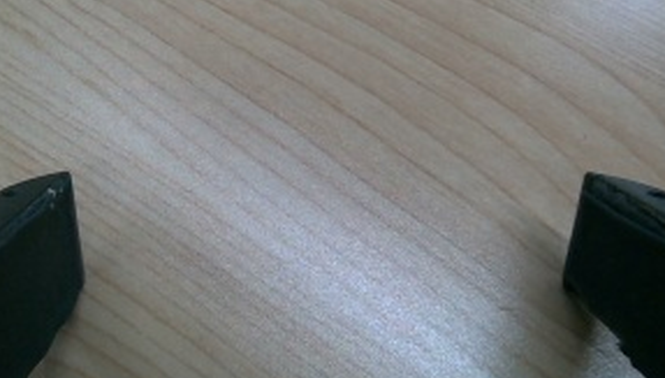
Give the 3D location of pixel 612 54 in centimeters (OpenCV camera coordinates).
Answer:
(6.8, -3.3, 12.8)

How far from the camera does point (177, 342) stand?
0.092 meters

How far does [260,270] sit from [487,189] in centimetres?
5.1

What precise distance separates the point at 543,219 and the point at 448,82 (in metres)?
0.037

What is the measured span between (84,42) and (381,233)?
0.084 meters

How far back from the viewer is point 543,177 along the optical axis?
0.370ft

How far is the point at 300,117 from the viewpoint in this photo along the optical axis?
0.371ft

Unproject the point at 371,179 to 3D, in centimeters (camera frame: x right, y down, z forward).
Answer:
(0.8, -0.2, 10.8)

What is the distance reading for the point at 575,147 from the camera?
11.7cm

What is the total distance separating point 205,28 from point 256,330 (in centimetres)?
7.3

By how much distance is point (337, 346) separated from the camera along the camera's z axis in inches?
3.72

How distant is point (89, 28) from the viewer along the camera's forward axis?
118 millimetres

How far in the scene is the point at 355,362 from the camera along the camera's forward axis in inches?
3.69

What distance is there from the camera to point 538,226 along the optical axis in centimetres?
10.8

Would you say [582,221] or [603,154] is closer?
[582,221]

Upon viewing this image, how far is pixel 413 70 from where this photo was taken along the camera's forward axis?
0.121m

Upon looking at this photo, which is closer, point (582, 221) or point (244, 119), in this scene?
point (582, 221)

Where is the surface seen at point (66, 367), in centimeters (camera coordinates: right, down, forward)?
(-4.8, 3.2, 8.8)

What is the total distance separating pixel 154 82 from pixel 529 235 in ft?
0.289

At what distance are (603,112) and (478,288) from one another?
0.176 ft

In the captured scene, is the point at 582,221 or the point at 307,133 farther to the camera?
the point at 307,133
